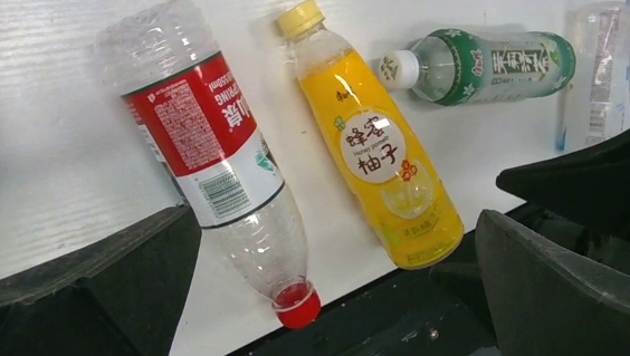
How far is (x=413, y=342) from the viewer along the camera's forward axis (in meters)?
0.46

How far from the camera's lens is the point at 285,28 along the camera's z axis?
33.5 centimetres

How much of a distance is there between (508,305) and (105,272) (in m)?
0.09

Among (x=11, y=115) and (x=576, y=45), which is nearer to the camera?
(x=11, y=115)

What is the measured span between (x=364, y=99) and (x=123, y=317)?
257mm

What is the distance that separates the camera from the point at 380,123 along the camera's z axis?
0.34m

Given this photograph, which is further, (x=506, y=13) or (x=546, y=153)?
(x=546, y=153)

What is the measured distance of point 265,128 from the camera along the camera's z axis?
0.36m

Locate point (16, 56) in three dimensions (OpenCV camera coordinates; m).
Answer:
(-0.164, -0.067, 0.276)

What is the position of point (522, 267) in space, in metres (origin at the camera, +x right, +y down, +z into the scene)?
(0.047, 0.020, 0.107)

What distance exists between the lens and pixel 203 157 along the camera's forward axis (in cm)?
27.7

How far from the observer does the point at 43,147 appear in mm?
288

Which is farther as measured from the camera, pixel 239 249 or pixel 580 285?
pixel 239 249

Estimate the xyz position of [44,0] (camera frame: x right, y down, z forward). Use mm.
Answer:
(-152, -100, 279)

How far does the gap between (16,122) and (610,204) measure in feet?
1.15

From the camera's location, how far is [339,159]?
36.0 cm

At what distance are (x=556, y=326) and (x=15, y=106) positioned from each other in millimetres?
293

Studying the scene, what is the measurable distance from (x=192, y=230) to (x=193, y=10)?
0.17 m

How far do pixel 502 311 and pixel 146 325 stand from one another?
0.09 m

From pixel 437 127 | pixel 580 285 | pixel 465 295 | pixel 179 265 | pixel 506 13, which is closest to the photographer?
pixel 580 285

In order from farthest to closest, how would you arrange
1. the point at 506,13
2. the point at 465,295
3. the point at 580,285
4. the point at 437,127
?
the point at 506,13 > the point at 437,127 > the point at 465,295 > the point at 580,285

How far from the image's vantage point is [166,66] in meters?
0.26

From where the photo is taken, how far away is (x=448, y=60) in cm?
37.5
